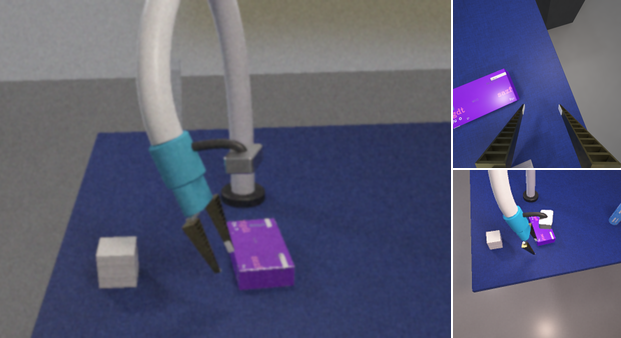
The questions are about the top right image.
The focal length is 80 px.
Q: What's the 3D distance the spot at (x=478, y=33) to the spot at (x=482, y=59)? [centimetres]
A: 9 cm.
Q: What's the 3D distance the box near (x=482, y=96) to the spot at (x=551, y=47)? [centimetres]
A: 24 cm.
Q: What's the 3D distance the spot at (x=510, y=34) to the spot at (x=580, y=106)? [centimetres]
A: 127 cm.
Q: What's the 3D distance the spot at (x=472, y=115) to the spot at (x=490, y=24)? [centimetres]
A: 27 cm.
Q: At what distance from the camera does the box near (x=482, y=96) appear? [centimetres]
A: 18 cm.
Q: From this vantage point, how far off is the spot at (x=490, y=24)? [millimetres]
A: 243 mm.
